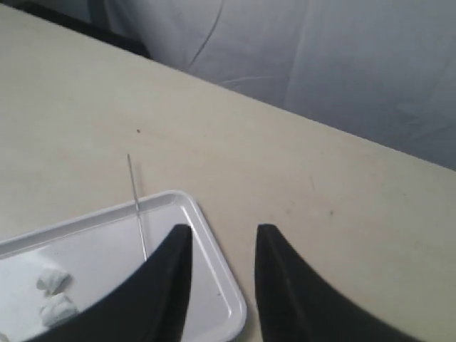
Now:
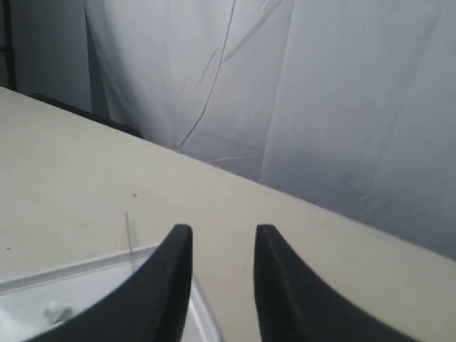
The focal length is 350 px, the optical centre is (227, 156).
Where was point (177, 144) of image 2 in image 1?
[188, 61]
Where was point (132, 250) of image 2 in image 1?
[137, 200]
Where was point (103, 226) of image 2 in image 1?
[104, 171]
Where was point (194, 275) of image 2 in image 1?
[211, 229]
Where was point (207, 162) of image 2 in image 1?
[224, 82]
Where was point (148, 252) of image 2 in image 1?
[157, 203]
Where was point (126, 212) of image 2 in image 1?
[130, 153]
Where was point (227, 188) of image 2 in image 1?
[248, 118]
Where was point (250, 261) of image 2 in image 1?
[276, 209]
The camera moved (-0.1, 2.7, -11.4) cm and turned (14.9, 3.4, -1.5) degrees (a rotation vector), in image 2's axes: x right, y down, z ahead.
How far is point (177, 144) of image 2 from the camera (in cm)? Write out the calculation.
In image 1: (188, 61)
Lens distortion: small
Without the rotation = (188, 61) rotated by (-14.9, -3.4, 1.5) degrees = (170, 153)
Disparity in y = 153 - 144 = 9 px, too small to triangulate
Depth by eye ~ 99.2 cm
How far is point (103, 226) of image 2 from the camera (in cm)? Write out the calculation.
In image 1: (104, 171)
Lens distortion: small
Without the rotation = (104, 171) rotated by (-14.9, -3.4, 1.5) degrees = (72, 263)
Disparity in y = 263 - 226 = 37 px
Pixels from centre = 263 - 156 = 107 px
Depth = (focal length * move down - pixels from centre * move ahead) / disparity = (350 * 2.7 - 107 * (-11.4)) / 37 = (945 - (-1219.8)) / 37 = 2164.8 / 37 = 58.5 cm
